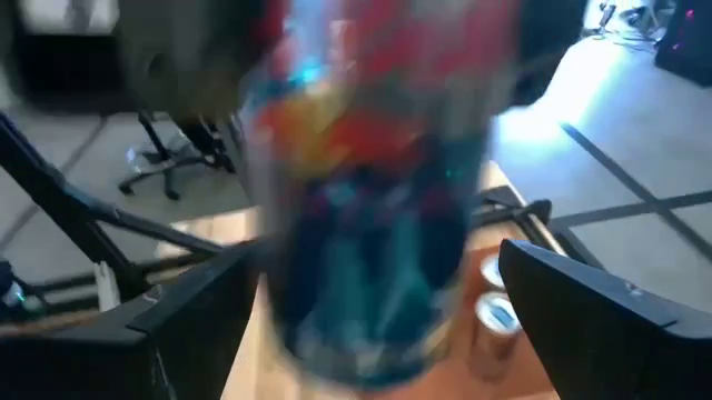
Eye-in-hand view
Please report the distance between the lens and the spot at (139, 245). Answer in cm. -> 68.5 cm
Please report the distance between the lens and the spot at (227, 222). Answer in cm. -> 80.4 cm
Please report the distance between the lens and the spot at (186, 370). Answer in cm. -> 6.8 cm
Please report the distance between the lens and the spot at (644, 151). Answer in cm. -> 201.7 cm
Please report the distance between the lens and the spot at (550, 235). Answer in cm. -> 64.5 cm
